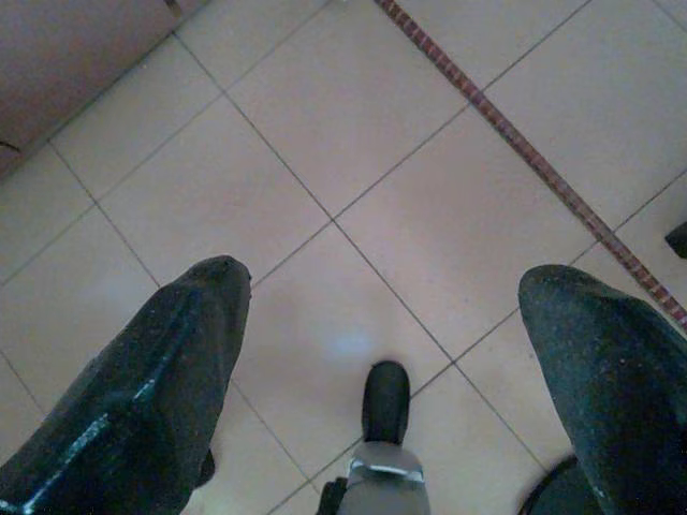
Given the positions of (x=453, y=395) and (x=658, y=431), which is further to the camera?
(x=453, y=395)

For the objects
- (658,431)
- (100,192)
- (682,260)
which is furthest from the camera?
(100,192)

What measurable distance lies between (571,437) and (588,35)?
801mm

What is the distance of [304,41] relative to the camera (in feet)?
2.402

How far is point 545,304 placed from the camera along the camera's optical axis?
8.9 cm

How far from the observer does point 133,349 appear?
63mm

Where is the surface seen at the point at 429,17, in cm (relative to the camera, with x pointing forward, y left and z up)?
(71.5, -14.6, 38.7)

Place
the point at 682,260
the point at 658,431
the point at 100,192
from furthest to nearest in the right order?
the point at 100,192, the point at 682,260, the point at 658,431

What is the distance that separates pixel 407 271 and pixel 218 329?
621 mm

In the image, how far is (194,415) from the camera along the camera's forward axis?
2.79 inches

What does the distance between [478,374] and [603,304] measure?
639 mm

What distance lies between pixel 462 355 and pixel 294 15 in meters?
0.623

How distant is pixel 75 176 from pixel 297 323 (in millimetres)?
472

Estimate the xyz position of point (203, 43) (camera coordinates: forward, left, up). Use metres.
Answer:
(0.750, 0.238, 0.360)

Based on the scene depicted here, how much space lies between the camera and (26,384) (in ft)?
2.432

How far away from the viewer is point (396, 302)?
68.5 centimetres

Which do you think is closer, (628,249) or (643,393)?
(643,393)

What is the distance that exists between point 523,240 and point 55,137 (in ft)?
2.686

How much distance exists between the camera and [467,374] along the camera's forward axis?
66.5 cm

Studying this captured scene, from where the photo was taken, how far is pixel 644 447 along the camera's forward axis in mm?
63

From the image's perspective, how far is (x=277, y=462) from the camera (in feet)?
2.250

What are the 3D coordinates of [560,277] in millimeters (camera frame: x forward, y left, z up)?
(87, -44, -5)

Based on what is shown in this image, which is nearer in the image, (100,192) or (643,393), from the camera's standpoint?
(643,393)
